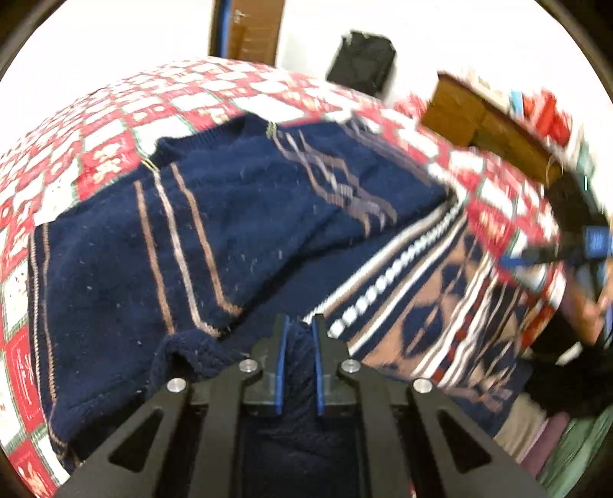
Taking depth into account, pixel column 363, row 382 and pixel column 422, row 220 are 202 mm apart.
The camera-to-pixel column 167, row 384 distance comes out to 62 mm.
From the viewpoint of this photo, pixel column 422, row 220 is 217 mm away.
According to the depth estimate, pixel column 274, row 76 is 531 mm from the camera.
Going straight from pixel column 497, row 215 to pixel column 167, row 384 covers 456 mm.
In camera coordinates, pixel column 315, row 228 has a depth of 175 mm.
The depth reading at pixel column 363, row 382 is 67 mm.
